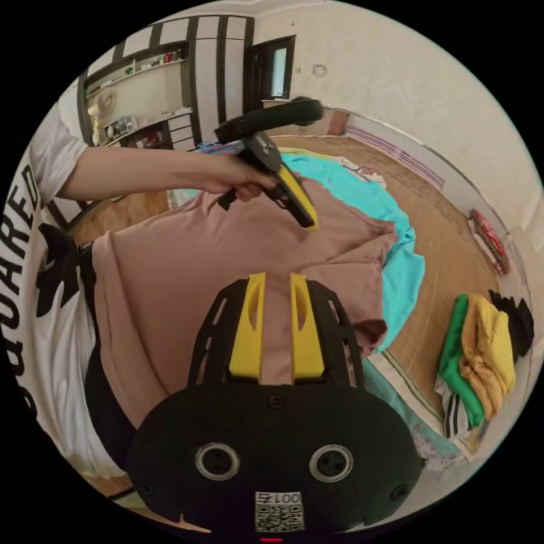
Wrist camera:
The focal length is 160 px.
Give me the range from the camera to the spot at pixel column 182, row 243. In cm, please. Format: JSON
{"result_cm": 27.5}
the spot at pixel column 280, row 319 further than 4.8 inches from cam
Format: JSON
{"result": true}
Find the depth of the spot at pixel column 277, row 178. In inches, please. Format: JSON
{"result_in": 7.0}
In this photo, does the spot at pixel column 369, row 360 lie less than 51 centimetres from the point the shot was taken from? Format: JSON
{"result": true}
